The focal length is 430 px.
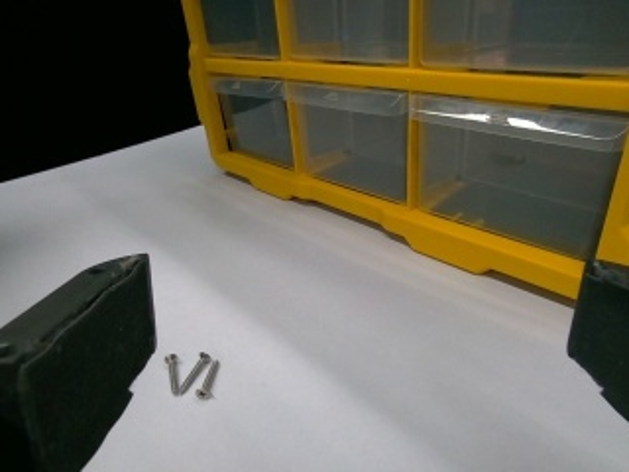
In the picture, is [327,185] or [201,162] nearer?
[327,185]

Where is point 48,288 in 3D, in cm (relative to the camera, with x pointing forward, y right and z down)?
(30.9, -19.3, 3.8)

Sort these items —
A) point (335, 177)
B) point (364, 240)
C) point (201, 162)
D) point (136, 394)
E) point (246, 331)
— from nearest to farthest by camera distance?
point (136, 394) < point (246, 331) < point (364, 240) < point (335, 177) < point (201, 162)

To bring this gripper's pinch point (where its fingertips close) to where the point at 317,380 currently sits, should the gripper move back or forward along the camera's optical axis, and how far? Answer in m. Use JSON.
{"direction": "forward", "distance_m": 0.099}

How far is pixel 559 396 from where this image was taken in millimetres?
186

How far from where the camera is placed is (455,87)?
0.23m

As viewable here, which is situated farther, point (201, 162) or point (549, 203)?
point (201, 162)

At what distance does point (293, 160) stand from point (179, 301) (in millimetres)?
166

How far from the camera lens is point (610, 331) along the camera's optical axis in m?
0.08

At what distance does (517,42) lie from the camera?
0.21m

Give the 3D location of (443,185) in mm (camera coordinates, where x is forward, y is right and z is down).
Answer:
(279, 84, -33)

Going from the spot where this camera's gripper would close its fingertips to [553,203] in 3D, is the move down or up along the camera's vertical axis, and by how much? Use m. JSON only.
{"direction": "up", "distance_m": 0.024}

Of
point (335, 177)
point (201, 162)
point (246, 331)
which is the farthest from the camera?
point (201, 162)

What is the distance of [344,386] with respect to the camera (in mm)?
206

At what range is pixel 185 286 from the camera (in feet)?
0.97

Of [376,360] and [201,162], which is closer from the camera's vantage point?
[376,360]

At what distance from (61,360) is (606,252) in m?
0.23

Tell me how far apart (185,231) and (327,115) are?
0.15 metres

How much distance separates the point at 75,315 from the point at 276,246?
0.858 ft

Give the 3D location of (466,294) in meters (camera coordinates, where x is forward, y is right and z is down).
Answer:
(0.254, 0.091, 0.035)

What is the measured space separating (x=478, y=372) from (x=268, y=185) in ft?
0.88

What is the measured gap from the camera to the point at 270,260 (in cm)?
31.2

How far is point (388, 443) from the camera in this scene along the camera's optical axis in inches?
6.97

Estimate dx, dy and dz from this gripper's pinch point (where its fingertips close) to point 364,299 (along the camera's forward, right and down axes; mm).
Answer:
(149, 21, 32)

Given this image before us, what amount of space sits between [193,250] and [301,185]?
107 mm

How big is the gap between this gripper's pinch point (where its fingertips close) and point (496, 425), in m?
0.12

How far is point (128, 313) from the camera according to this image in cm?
8.0
